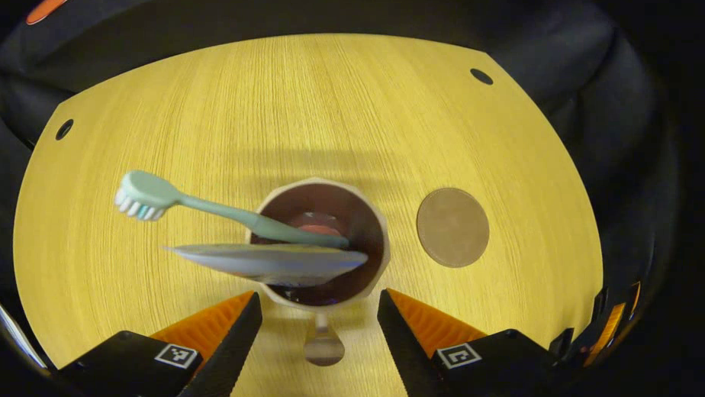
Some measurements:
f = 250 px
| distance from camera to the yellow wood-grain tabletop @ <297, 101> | 0.289m |
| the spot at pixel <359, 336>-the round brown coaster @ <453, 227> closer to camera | the spot at pixel <359, 336> |
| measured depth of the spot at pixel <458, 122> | 0.314m |
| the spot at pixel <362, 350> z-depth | 0.184m |
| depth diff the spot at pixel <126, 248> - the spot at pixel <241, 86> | -0.122m |
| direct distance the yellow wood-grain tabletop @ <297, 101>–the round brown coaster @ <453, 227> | 0.255m |
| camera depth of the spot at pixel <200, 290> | 0.177m |
